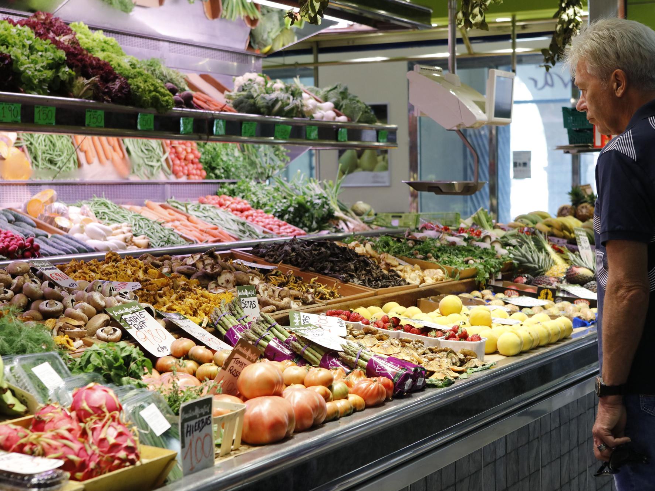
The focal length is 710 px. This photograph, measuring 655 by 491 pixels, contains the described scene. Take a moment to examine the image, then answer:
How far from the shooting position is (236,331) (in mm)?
3099

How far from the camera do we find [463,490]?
2973mm

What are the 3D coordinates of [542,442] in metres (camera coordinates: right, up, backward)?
(1.05, -0.96, -3.48)

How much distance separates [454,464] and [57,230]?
307 centimetres

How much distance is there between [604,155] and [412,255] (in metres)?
3.19

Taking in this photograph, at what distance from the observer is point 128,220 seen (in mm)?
5322

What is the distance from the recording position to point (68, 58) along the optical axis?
408 centimetres

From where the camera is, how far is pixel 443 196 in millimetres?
11819

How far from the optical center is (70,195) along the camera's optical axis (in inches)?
225

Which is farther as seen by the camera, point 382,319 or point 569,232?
point 569,232

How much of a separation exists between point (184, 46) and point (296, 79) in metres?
1.04

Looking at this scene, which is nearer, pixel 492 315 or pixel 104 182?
pixel 492 315

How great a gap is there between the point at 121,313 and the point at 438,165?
30.0 ft

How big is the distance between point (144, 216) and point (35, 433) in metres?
3.74

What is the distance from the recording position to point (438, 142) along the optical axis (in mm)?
11492

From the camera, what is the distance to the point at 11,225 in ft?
14.7

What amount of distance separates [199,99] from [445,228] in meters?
2.45

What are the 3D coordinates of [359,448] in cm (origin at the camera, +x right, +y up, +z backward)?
(11, -69, -242)

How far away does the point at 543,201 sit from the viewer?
11.7 metres

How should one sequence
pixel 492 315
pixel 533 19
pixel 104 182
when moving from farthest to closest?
pixel 533 19 > pixel 104 182 > pixel 492 315

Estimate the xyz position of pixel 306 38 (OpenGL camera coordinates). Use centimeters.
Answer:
(-18, 180, -621)

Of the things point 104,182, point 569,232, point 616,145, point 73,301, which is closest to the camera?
point 616,145
